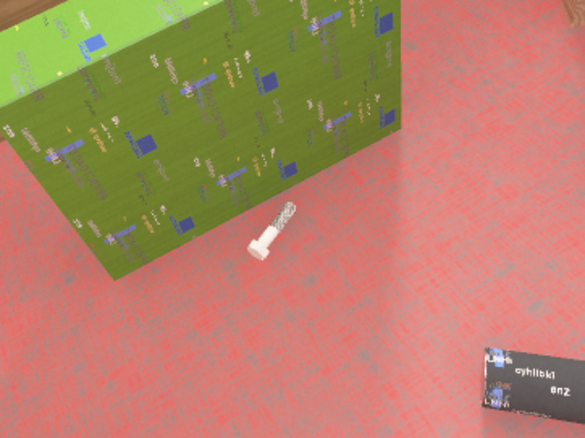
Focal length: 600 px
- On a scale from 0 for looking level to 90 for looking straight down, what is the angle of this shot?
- 54°
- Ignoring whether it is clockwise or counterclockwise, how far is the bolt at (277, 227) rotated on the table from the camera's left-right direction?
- 56°
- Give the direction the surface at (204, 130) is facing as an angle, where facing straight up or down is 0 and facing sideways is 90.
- 90°
